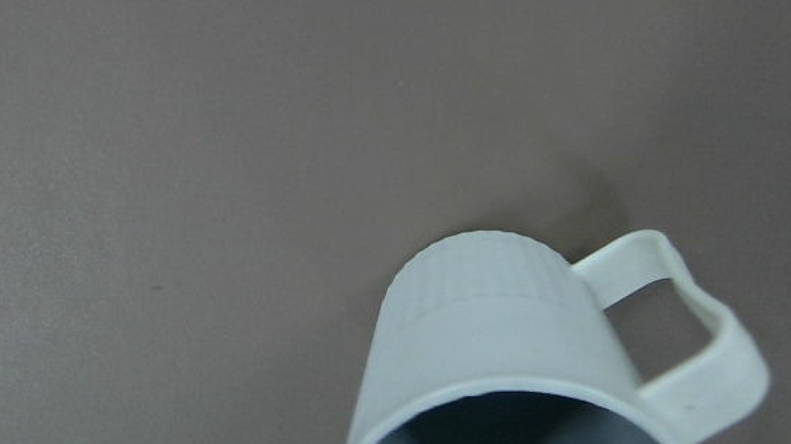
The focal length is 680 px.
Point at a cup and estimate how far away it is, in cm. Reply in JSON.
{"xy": [510, 370], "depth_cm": 15.1}
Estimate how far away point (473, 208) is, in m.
0.245
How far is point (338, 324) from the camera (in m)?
0.258
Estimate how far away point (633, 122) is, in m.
0.234
